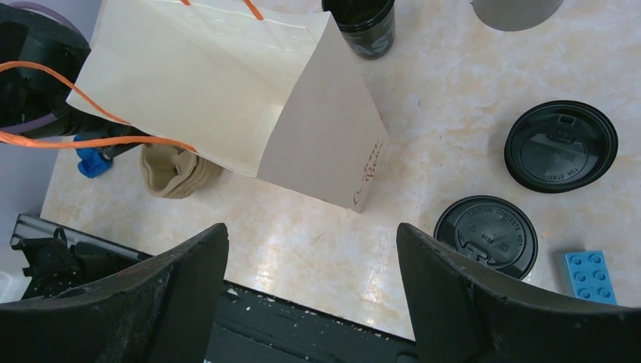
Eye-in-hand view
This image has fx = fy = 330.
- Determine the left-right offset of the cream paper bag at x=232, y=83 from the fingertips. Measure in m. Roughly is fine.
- Left: 0.11 meters.
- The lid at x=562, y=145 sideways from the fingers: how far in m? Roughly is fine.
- Right: 0.25 meters.
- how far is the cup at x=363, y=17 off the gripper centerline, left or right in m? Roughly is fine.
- Right: 0.06 meters.
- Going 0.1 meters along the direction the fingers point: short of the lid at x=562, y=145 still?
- Yes.
